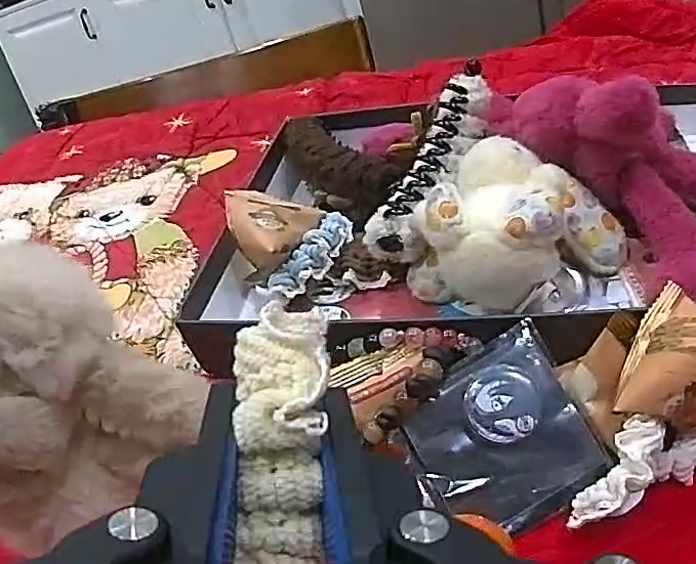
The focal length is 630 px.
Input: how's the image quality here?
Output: Usable but a bit soft and grainy
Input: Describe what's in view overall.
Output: A gripper holds a cream crocheted item above a red blanket with a cartoon bear print. Beyond it is an open dark box with plush toys, crocheted pieces and a brown paper packet. More packets, a beaded strand and a clear plastic pouch lie around the box, with white cabinets in the background.
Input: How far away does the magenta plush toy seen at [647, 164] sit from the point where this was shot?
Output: 30.0 cm
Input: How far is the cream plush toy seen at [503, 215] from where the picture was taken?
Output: 26.1 cm
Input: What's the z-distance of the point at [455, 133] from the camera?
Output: 33.7 cm
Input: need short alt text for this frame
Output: Gripper holding cream crochet piece near box of plush toys
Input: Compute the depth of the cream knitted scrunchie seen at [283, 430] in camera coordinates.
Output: 10.0 cm
